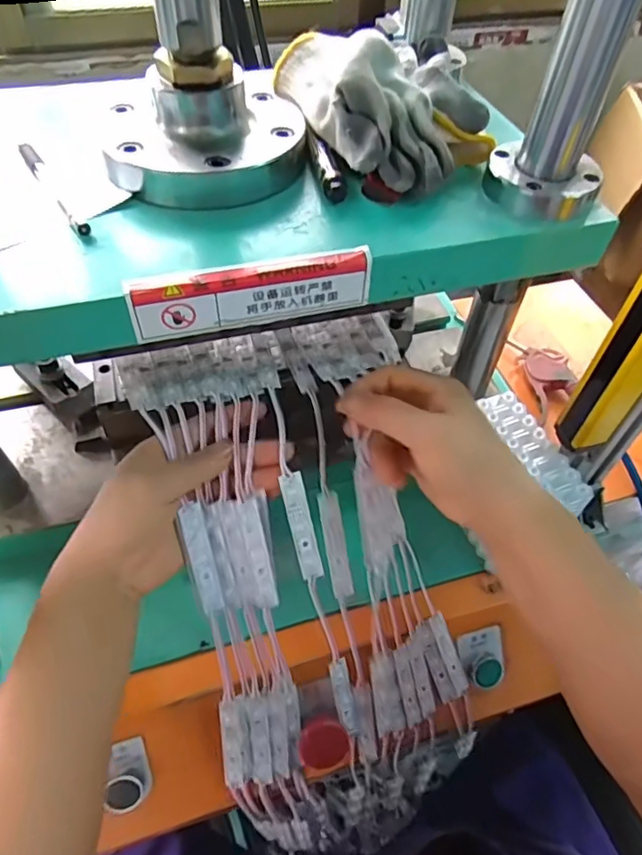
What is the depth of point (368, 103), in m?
0.376
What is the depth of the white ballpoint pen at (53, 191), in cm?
37.3
